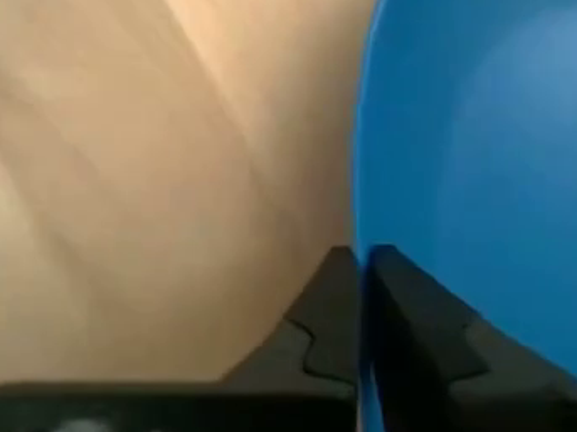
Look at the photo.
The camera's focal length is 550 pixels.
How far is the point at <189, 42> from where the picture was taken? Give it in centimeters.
Its depth is about 13.0 centimeters.
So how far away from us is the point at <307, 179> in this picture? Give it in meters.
The depth is 0.136 meters.
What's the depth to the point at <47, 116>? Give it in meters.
The point at <47, 116> sits about 0.115 meters away.
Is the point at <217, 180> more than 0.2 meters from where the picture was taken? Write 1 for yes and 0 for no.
0
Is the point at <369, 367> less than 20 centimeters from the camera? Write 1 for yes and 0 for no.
1
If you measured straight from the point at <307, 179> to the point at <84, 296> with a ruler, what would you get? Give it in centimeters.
Straight line: 5.8 centimeters.
